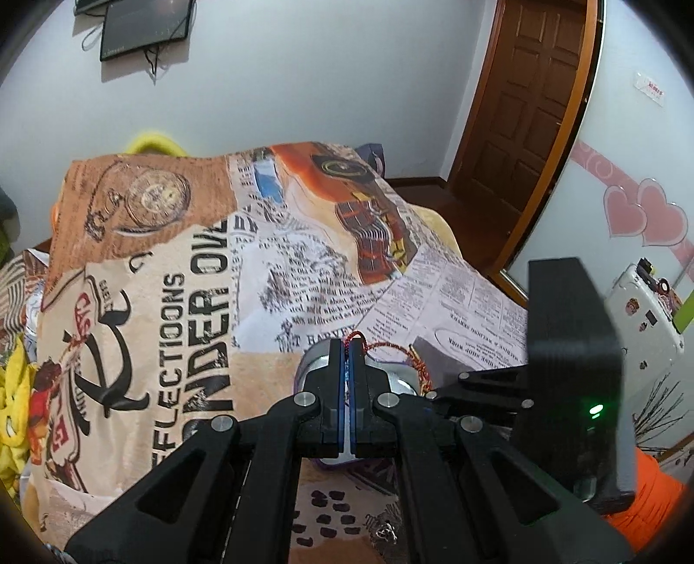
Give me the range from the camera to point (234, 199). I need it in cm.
~44.1 cm.
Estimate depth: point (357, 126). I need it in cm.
~137.2 cm.
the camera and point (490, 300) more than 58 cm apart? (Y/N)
N.
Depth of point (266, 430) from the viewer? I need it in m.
~0.062 m.
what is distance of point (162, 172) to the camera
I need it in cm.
~38.3 cm.
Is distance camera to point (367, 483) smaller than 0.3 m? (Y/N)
Y.
